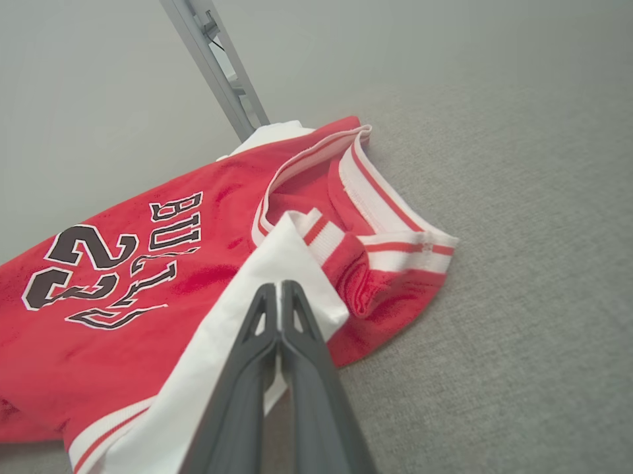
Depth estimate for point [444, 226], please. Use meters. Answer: Roughly 0.167 m.
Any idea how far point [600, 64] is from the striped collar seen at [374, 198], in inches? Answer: That's roughly 7.4 in.
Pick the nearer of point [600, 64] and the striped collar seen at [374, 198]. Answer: The closer one is the striped collar seen at [374, 198].
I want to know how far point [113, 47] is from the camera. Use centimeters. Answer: I'd say 53.4 cm.
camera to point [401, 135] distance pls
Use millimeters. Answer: About 253 mm.
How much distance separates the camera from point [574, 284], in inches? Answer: Close to 5.0 in.
